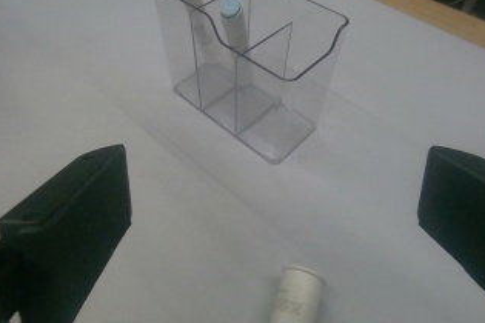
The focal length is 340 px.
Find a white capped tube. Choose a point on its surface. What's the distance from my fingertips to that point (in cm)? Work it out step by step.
Where the fingertips would meet: at (263, 157), depth: about 11.2 cm
White capped tube: at (296, 293), depth: about 18.0 cm
Ahead = object depth - fingertip depth = 18.0 - 11.2 = 6.8 cm
Right of the fingertips: about 2.3 cm
Down from the fingertips: about 7.7 cm
Distance = sqrt(ahead^2 + right^2 + down^2) = sqrt(6.8^2 + 2.3^2 + 7.7^2) = 10.5 cm
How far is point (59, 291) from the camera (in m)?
0.062
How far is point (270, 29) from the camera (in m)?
0.258
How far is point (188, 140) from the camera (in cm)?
27.4
